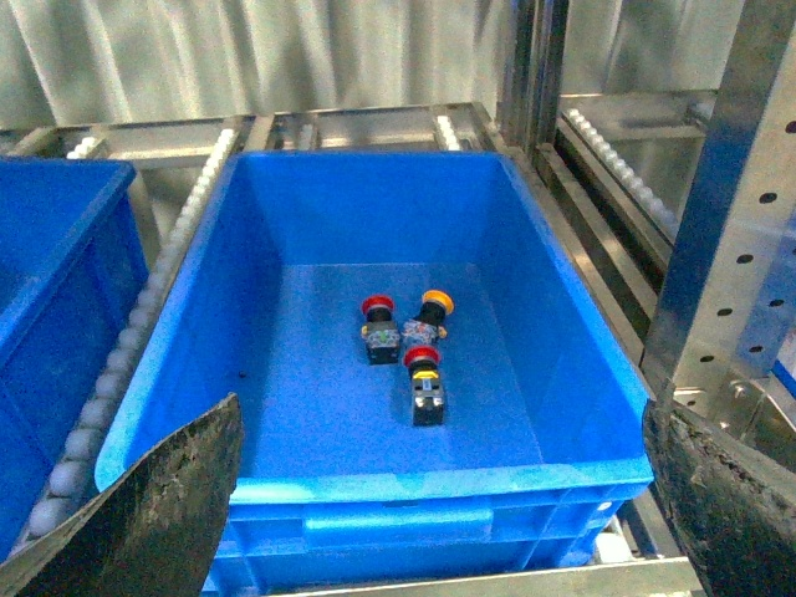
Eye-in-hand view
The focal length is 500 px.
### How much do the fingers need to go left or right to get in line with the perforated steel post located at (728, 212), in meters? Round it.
0.23 to the right

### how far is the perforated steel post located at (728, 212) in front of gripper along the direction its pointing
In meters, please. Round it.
0.27

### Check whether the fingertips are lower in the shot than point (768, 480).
no

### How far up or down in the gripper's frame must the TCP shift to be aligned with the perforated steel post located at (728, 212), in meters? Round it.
0.05 down

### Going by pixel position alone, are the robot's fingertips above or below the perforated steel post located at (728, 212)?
below

